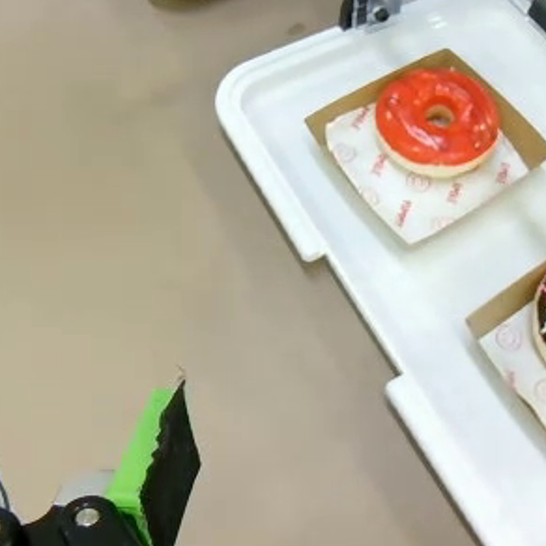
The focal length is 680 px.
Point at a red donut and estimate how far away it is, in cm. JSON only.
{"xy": [438, 114], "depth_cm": 49.9}
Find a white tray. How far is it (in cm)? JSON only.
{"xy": [470, 425], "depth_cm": 41.0}
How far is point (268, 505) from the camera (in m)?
0.387
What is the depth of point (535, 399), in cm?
40.7
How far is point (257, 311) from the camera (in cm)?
45.2
